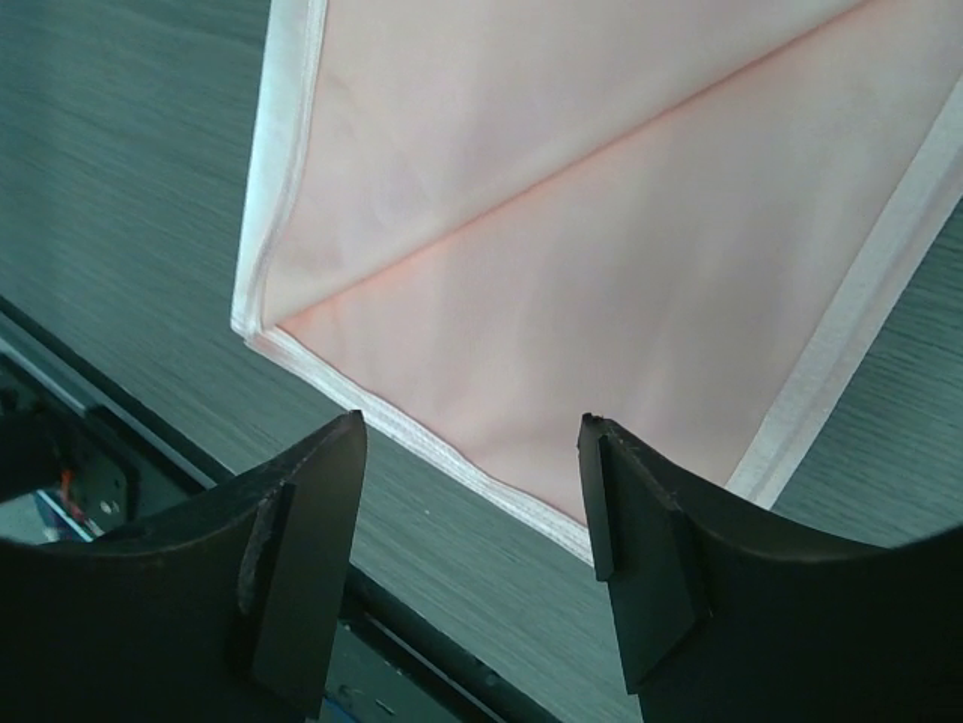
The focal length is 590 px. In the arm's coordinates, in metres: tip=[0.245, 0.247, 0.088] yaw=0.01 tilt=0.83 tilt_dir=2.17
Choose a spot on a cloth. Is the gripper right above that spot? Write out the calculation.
Cloth: at (650, 214)
Where the gripper would land: (584, 374)
Gap right in the picture ≈ 0.021 m
Gap up in the picture ≈ 0.056 m
Picture right, in the arm's axes = (cos(yaw), sin(yaw)) = (cos(0.01), sin(0.01)) = (1.000, 0.010)
Picture up, in the arm's axes = (-sin(yaw), cos(yaw)) = (-0.010, 1.000)
Move = gap right × picture right + gap up × picture up = 0.021 × (1.000, 0.010) + 0.056 × (-0.010, 1.000) = (0.020, 0.056) m
Target = tip + move = (0.245, 0.247) + (0.020, 0.056) = (0.265, 0.303) m
Distance to move = √(0.020² + 0.056²) = 0.059 m
Lined up (within 0.02 m)? 0.059 ≥ 0.02, so no
